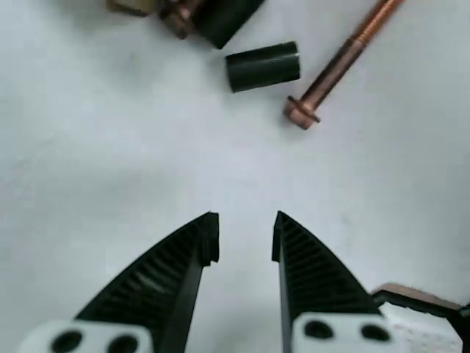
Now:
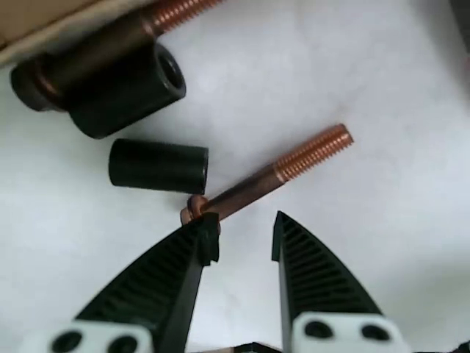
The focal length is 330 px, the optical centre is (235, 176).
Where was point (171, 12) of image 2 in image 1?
out of view
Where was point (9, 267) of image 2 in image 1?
[140, 246]
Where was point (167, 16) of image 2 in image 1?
out of view
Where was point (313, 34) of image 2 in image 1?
out of view
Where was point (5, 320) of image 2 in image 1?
hidden
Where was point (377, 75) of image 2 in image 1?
out of view
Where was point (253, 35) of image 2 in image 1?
out of view
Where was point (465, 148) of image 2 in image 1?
out of view
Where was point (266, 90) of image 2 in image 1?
out of view
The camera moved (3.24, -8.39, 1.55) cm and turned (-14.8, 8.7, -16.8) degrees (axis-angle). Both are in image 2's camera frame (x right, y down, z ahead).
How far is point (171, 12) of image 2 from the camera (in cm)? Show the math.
Same point in image 1: out of view, so can't triangulate
Depth ≈ 10.0 cm
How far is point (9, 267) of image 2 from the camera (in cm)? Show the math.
Same point in image 1: (140, 246)
Lens distortion: small
Without the rotation = (140, 246) rotated by (14.8, -8.7, 16.8) degrees = (80, 123)
Shift in y = 123 - 267 = -144 px
Pixels from centre = 123 - 176 = -53 px
Depth = (focal length · move down - pixels from centre · move ahead) / shift = (330 · (-8.39) - (-53) · 1.55) / (-144) = (-2768.7 - (-82.15)) / (-144) = -2686.55 / (-144) = 18.7 cm
